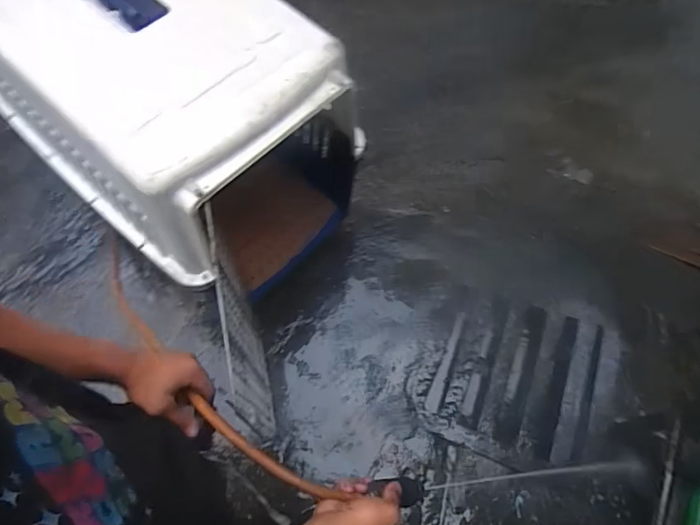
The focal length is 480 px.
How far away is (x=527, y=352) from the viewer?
4.367 feet

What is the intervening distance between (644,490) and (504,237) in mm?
749

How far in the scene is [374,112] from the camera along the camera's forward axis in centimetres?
164.5

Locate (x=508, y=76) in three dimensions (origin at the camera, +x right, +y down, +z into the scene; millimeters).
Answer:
(590, -691, 1751)

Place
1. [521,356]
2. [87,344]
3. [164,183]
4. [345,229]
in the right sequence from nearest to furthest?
[87,344], [164,183], [521,356], [345,229]

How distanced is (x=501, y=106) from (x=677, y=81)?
30.79 inches

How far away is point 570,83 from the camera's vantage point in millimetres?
1728

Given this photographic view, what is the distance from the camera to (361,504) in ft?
1.628

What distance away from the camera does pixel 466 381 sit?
1.302 meters

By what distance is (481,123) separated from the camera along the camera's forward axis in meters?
1.662

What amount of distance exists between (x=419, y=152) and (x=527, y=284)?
1.887 ft

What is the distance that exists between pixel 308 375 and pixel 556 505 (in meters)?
0.701

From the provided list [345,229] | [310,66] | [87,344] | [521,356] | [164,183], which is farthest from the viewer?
[345,229]

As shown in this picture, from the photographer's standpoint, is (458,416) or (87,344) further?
(458,416)

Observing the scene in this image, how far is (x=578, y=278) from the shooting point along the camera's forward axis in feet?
4.576

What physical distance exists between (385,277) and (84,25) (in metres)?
0.943

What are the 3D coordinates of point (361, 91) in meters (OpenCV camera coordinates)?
(0.041, -0.593, 1.645)

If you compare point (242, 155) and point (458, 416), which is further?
point (458, 416)

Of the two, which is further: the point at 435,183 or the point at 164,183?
the point at 435,183

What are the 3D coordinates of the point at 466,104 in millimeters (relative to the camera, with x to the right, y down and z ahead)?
(417, -562, 1684)

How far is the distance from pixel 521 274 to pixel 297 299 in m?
0.675

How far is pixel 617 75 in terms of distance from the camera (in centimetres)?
172.0

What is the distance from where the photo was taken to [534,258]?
1.436 m
